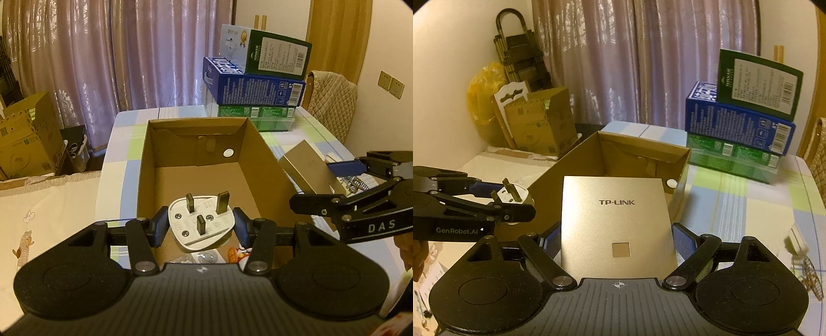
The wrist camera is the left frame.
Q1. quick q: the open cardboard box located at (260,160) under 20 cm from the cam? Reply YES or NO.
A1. NO.

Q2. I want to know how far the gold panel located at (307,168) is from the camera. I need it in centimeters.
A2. Roughly 17.8 cm from the viewpoint.

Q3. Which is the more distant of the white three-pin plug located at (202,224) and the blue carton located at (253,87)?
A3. That's the blue carton.

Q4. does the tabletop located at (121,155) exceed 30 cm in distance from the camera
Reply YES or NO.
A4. YES.

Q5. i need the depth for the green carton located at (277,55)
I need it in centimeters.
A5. That's 43.1 cm.

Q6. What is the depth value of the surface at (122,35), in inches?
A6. It's 39.8 in away.

